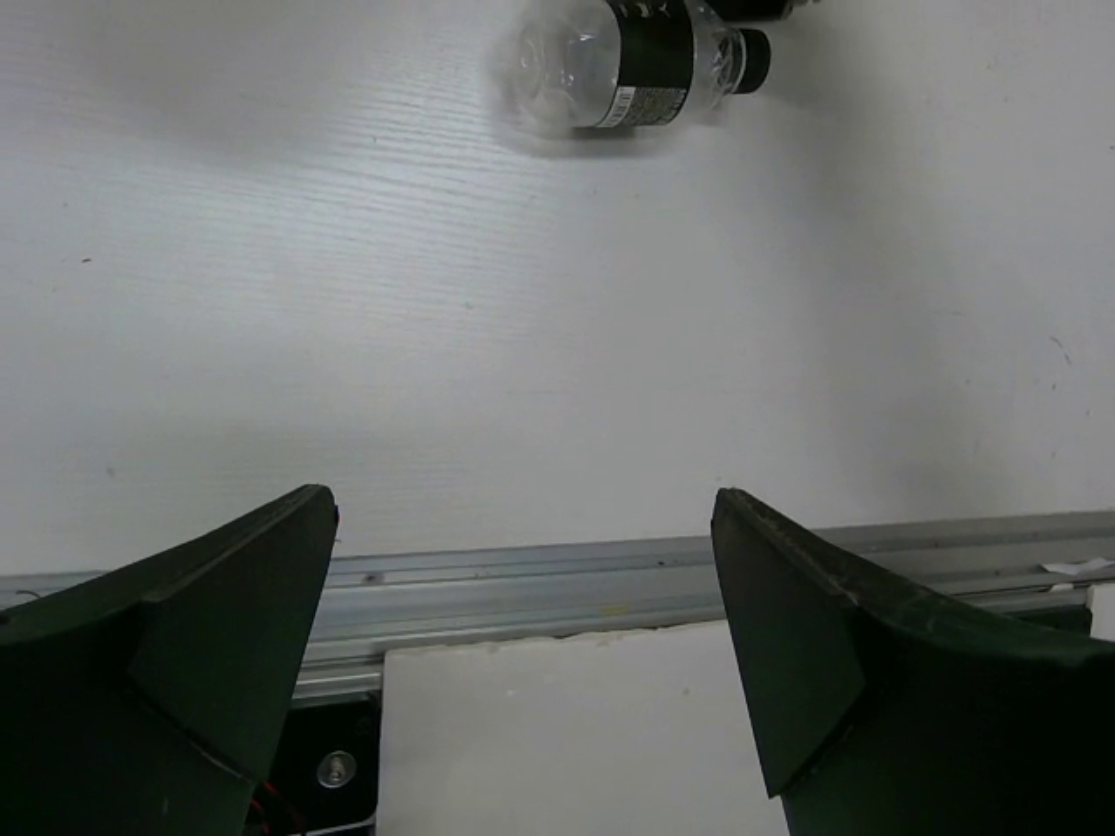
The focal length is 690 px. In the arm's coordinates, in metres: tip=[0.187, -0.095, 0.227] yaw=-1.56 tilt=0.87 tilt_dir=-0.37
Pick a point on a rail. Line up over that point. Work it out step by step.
Rail: pixel (575, 584)
Spot straight below the gripper: (363, 421)
Gap right in the image ≈ 0.121 m
Gap up in the image ≈ -0.101 m
Image right, in the arm's axes = (cos(yaw), sin(yaw)) = (cos(-1.56), sin(-1.56)) = (0.011, -1.000)
Image up, in the arm's axes = (-sin(yaw), cos(yaw)) = (1.000, 0.011)
Move = gap right * image right + gap up * image up = 0.121 * (0.011, -1.000) + (-0.101) * (1.000, 0.011) = (-0.100, -0.122) m
New position = tip + move = (0.187, -0.095) + (-0.100, -0.122) = (0.087, -0.217) m
Distance to move = sqrt((-0.100)^2 + (-0.122)^2) = 0.158 m
Lined up already (within 0.02 m)? 0.158 >= 0.02, so no
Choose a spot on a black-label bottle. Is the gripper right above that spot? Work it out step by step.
Black-label bottle: pixel (636, 60)
Spot straight below the gripper: (363, 421)
Gap right in the image ≈ 0.118 m
Gap up in the image ≈ 0.171 m
Image right, in the arm's axes = (cos(yaw), sin(yaw)) = (cos(-1.56), sin(-1.56)) = (0.011, -1.000)
Image up, in the arm's axes = (-sin(yaw), cos(yaw)) = (1.000, 0.011)
Move = gap right * image right + gap up * image up = 0.118 * (0.011, -1.000) + 0.171 * (1.000, 0.011) = (0.172, -0.116) m
New position = tip + move = (0.187, -0.095) + (0.172, -0.116) = (0.359, -0.211) m
Distance to move = sqrt(0.172^2 + (-0.116)^2) = 0.207 m
Lined up (within 0.02 m)? 0.207 >= 0.02, so no
